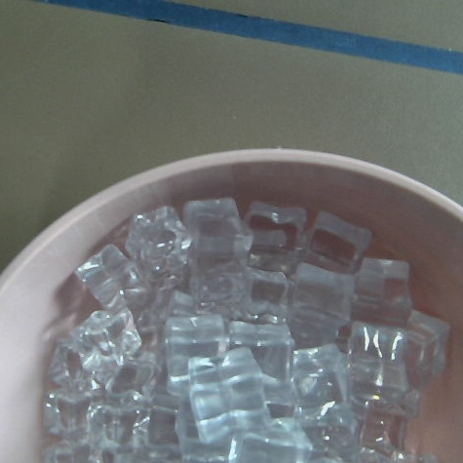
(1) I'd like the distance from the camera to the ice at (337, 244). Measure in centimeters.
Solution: 18.0
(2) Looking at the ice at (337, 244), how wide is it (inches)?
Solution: 0.9
